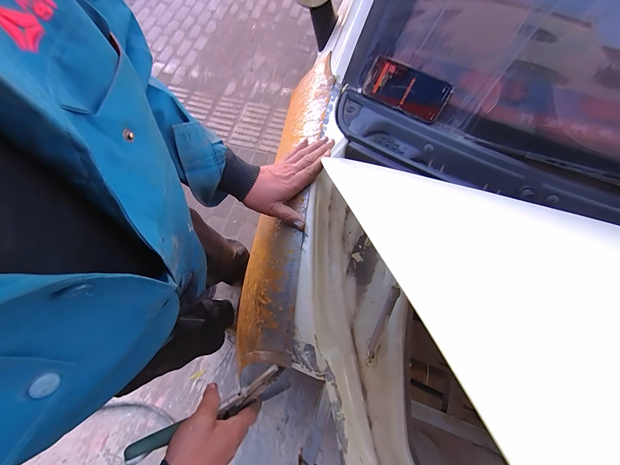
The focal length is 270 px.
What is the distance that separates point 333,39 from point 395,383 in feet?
2.60

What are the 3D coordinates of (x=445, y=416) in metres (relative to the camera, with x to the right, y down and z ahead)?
(0.360, 0.489, 0.729)

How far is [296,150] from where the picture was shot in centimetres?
51.7

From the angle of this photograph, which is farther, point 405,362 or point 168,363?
point 168,363

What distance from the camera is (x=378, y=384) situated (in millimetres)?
468

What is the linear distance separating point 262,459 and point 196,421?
929 millimetres

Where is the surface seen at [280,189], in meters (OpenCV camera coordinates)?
(-0.051, -0.072, 0.467)

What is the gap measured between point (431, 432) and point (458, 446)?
97 millimetres

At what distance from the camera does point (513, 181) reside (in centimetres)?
49.0

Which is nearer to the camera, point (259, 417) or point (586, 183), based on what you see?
point (586, 183)

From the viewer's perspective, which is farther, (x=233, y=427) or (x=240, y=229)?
(x=240, y=229)

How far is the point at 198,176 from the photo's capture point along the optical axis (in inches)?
16.37

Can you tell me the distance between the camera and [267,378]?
1.380 ft

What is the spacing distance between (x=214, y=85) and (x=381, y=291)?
2106 mm

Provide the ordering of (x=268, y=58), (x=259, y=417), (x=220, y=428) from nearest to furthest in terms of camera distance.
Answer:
1. (x=220, y=428)
2. (x=259, y=417)
3. (x=268, y=58)

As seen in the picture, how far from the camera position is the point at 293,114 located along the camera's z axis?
2.101 ft

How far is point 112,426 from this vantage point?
1.06 m

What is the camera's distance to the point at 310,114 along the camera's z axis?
1.879 ft

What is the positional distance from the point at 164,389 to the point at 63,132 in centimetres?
132.8

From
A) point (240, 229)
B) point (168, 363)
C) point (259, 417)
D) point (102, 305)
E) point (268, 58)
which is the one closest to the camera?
point (102, 305)

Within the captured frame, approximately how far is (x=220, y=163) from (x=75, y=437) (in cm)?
127.3

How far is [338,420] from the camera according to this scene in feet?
1.36

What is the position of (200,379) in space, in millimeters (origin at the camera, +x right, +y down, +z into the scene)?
(-471, 629, 1175)
